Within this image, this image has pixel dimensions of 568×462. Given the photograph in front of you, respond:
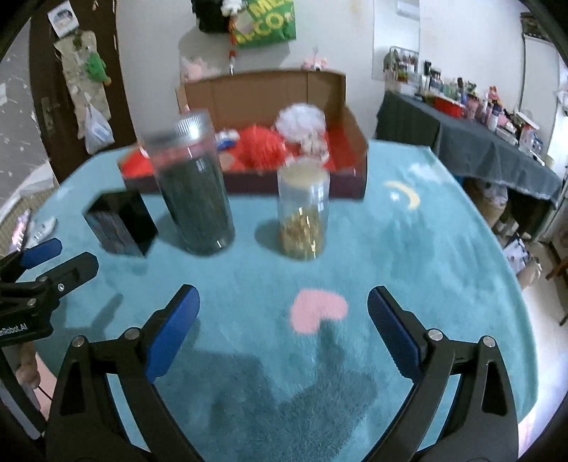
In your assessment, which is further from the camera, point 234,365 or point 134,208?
point 134,208

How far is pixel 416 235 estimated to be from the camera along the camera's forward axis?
0.214m

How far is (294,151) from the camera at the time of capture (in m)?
0.353

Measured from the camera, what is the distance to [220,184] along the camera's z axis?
178mm

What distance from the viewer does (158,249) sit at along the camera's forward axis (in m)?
0.214

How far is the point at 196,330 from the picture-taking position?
0.150 m

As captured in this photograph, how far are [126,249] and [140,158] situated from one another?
19.8 cm

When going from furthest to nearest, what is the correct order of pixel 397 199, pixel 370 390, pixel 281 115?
1. pixel 281 115
2. pixel 397 199
3. pixel 370 390

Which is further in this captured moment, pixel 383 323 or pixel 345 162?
pixel 345 162

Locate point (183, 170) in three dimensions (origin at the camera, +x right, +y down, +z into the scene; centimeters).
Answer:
(-7.1, -4.1, 14.4)

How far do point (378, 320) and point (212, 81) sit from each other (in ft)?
1.679

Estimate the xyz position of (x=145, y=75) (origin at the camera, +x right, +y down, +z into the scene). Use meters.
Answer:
(-0.988, -1.097, 1.065)

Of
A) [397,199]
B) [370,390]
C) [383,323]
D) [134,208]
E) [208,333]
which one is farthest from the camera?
[397,199]

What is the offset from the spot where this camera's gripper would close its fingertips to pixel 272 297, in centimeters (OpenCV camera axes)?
(-0.9, 2.2, 4.4)

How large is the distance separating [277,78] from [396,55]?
1069 millimetres

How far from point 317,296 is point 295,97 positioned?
401mm

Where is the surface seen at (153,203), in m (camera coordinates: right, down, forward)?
(-0.186, -0.035, 0.279)

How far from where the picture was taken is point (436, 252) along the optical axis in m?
0.194

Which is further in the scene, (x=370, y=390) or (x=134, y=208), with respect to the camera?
(x=134, y=208)

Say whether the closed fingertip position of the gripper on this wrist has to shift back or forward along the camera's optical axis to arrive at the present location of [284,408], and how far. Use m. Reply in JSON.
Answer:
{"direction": "back", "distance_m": 0.022}

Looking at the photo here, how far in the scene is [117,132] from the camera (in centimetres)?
119.1

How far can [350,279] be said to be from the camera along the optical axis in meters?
0.182

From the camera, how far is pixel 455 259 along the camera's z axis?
0.184 m

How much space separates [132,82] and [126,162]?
156.0 cm

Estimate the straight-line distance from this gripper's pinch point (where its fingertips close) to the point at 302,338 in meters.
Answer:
0.050

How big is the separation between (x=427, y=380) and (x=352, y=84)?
4.535 ft

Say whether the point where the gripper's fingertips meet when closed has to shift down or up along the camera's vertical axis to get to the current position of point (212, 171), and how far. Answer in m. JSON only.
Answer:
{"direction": "up", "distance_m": 0.080}
